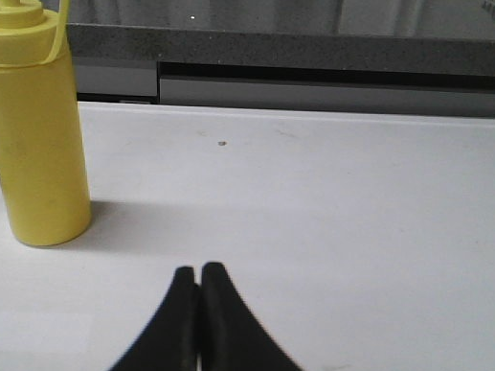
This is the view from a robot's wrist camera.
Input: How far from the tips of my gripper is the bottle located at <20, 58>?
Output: 22.0 centimeters
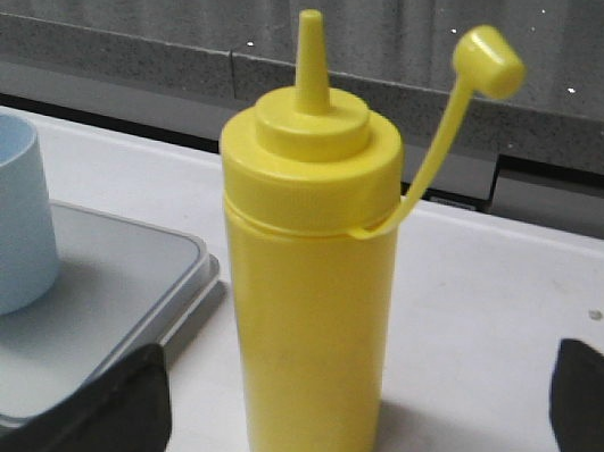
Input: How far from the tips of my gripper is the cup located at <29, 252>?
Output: 23.0 centimeters
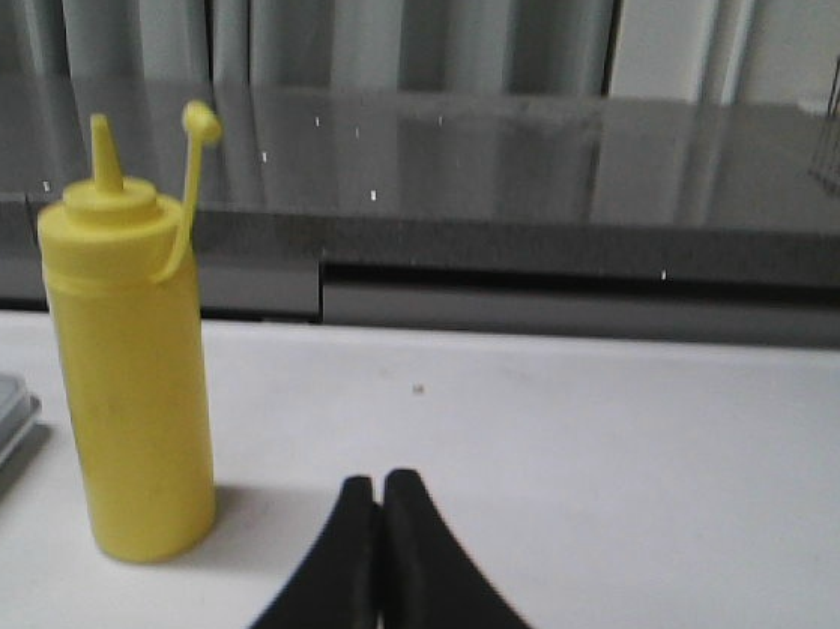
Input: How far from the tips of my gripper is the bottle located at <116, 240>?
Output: 22.2 centimeters
